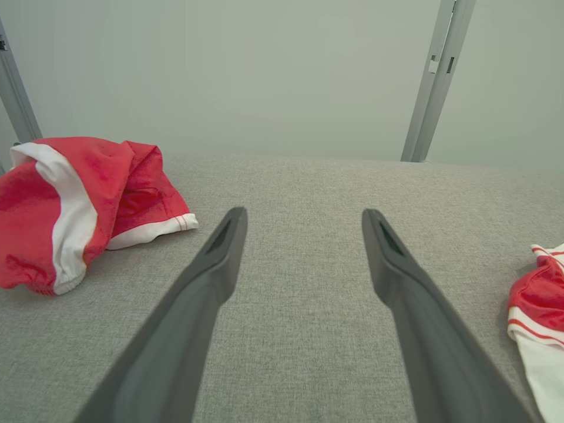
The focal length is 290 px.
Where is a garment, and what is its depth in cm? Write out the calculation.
Position in the image: (87, 198)
Opposite edges: (34, 141), (93, 258)
Size in the image = √((93 − 34)² + (258 − 141)²) = 131 px
True size ≈ 9.9 cm
Depth = focal length × true size / size in the image = 290 × 9.9 / 131 = 21.9 cm
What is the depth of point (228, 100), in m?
0.70
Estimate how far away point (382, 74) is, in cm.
66.6
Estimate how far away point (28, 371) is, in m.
0.17
